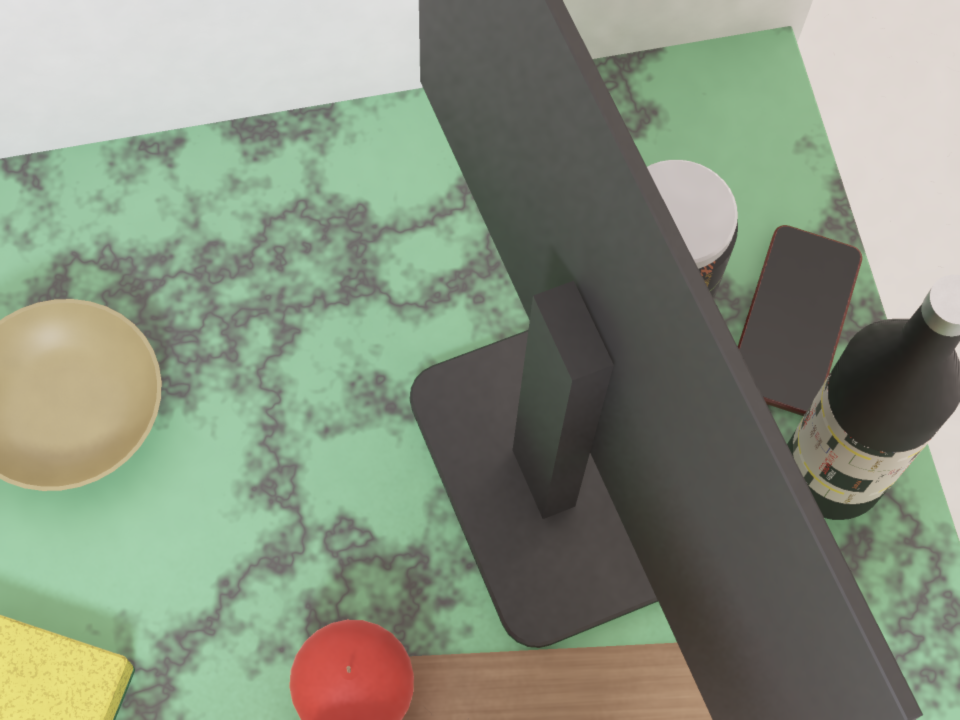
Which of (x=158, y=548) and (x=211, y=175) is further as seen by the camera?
(x=211, y=175)

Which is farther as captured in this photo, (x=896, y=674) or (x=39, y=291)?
(x=39, y=291)

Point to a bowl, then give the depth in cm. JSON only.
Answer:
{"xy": [72, 393], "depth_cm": 118.5}

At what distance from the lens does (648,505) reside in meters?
0.953

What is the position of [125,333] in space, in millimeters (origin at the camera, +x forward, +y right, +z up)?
(1181, -255, 19)

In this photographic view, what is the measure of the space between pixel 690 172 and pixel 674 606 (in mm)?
319

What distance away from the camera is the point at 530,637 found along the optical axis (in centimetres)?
112.1

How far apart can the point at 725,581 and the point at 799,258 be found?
0.444m

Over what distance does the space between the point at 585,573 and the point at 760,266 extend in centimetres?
27.8

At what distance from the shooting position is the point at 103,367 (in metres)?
1.193

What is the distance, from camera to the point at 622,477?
3.251ft

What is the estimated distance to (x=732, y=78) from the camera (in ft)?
4.271

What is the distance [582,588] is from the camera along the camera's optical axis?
3.724 ft

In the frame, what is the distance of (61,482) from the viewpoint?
1.140 metres

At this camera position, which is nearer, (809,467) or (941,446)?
(809,467)

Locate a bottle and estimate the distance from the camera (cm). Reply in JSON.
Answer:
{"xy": [881, 405], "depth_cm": 98.6}

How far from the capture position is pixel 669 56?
1308 millimetres

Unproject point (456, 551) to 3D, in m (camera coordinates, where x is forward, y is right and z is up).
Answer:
(1.153, -0.016, -0.134)

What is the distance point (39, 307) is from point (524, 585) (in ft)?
1.311
